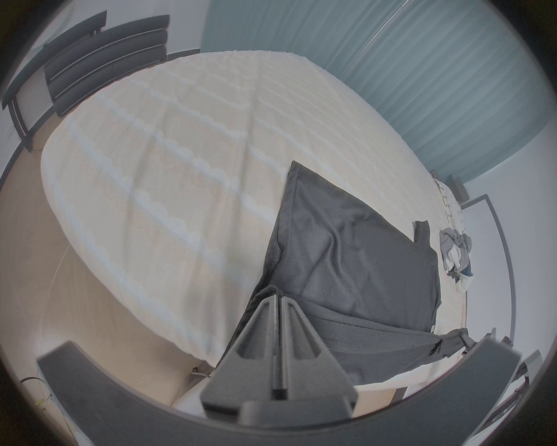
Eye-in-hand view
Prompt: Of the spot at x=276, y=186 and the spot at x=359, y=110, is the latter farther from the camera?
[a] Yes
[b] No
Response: a

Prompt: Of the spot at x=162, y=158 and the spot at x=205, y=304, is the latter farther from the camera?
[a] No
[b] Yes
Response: a

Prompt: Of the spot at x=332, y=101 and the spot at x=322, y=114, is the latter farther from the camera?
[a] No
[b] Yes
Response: a

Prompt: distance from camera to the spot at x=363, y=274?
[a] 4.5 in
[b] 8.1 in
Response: b

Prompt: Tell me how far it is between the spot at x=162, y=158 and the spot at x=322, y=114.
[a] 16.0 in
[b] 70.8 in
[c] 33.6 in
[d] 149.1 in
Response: a

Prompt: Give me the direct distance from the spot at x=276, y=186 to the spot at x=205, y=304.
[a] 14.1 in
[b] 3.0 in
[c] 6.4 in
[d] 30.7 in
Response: c

